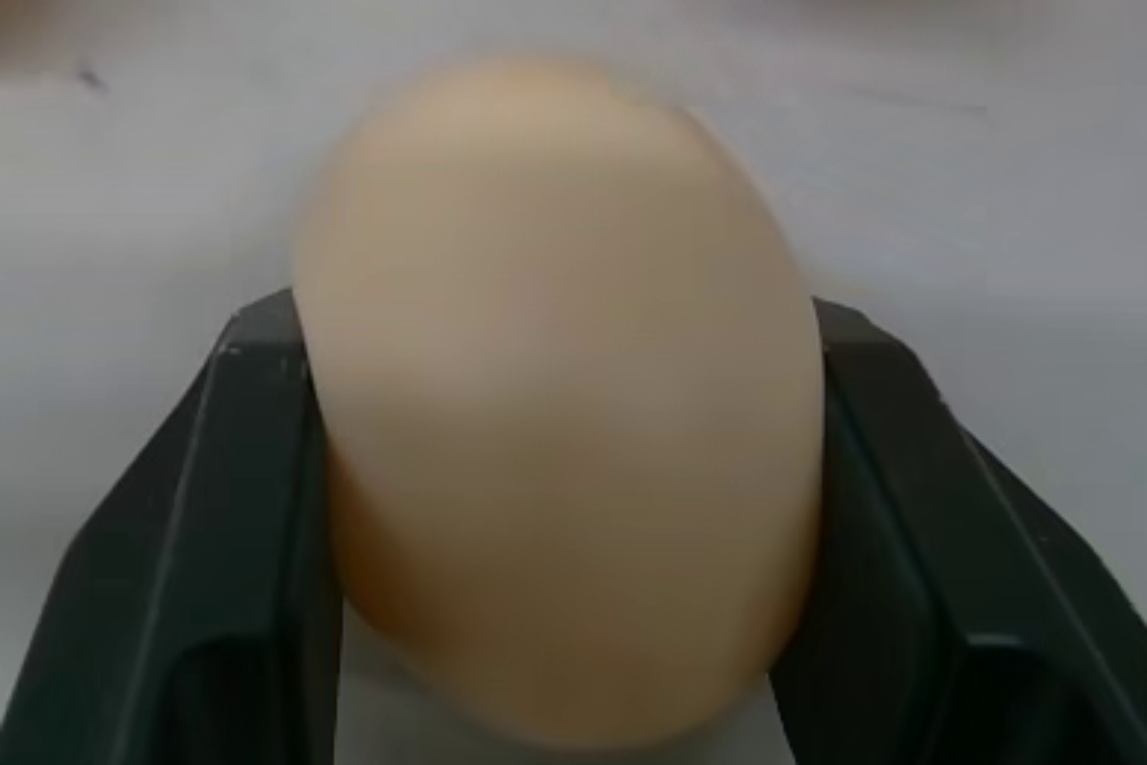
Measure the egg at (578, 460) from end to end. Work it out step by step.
True size ~ 4.7 cm
Edge pixels: (519, 59), (621, 746)
Size in the image = sqrt((621 - 519)**2 + (746 - 59)**2) = 695 px
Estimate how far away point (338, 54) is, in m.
0.11
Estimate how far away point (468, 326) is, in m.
0.07
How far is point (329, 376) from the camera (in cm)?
7.8
